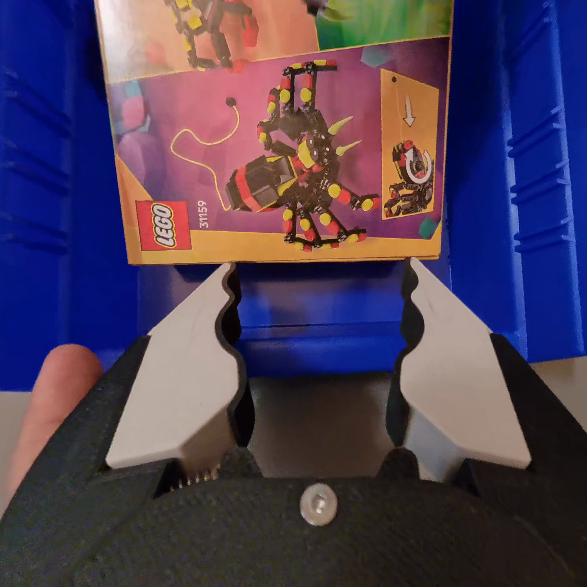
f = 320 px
Measured point to point, the lego box @ x=274, y=156 and the spot at pixel x=213, y=447 are 107 mm apart.
Along the camera's viewing axis, the spot at pixel x=213, y=447 is 69 mm out.
The camera sees the blue bin @ x=560, y=156 at a depth of 118 mm.
In terms of distance to the camera, between the lego box @ x=274, y=156 and the spot at pixel x=555, y=414 the larger belongs to the lego box @ x=274, y=156.
The z-distance from the camera to the spot at pixel x=366, y=442 is 183 mm.
The spot at pixel x=275, y=379 has a depth from the camera of 183 mm.
The blue bin @ x=560, y=156 and the spot at pixel x=275, y=342 are 140 mm apart.
